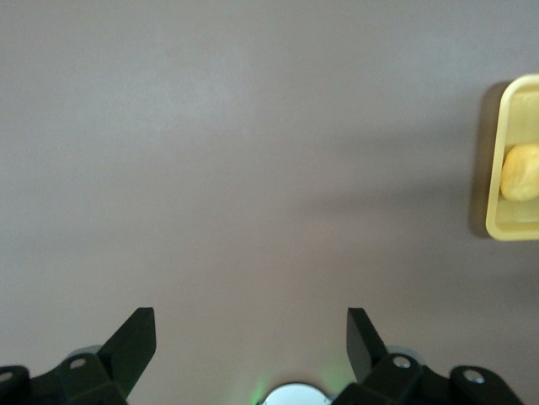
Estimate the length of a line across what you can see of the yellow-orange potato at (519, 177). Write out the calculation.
Actual span ≈ 9.1 cm
Edge pixels: (519, 145), (519, 202)
Span in pixels = 202 - 145 = 57 px
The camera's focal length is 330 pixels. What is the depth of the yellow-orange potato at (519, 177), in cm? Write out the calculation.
Distance from the camera = focal length × actual span / span in pixels = 330 × 9.1 / 57 = 52.7 cm
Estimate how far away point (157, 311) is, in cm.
62.8
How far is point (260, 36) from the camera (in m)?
0.502
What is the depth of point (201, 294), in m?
0.617
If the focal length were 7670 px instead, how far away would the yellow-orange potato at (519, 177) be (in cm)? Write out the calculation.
Distance from the camera = focal length × actual span / span in pixels = 7670 × 9.1 / 57 = 1224.5 cm
